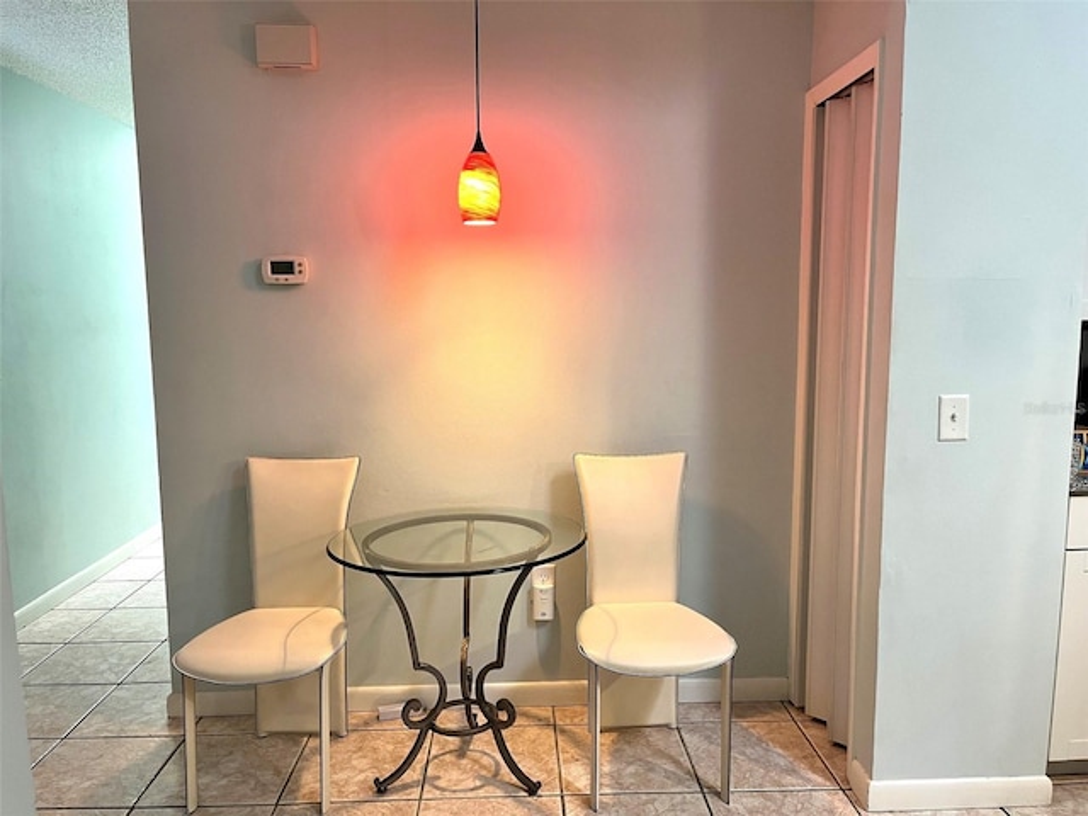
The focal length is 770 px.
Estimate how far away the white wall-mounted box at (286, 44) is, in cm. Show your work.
Endpoints: (255, 47), (317, 47)
Real span ~ 19.6 cm
Span in the image = 317 - 255 = 62 px
Distance from the camera = focal length * real span / span in the image = 770 * 19.6 / 62 = 243.4 cm
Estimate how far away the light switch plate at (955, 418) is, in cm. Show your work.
Endpoints: (954, 394), (953, 442)
Real span ~ 12.7 cm
Span in the image = sqrt((954 - 953)**2 + (442 - 394)**2) = 48 px
Distance from the camera = focal length * real span / span in the image = 770 * 12.7 / 48 = 203.7 cm
